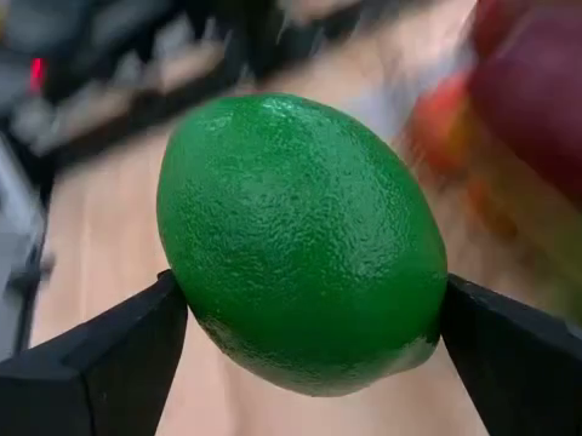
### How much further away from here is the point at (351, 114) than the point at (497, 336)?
approximately 13.9 in

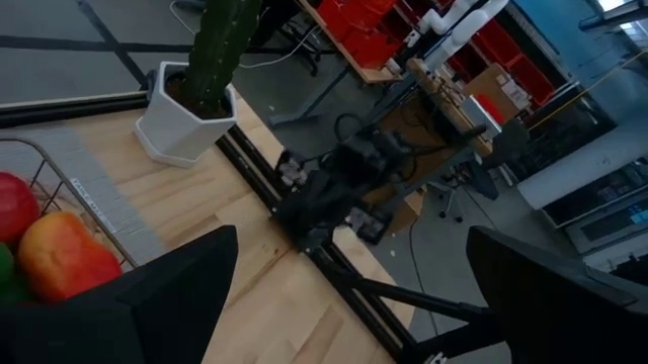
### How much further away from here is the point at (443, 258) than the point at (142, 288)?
approximately 120.3 in

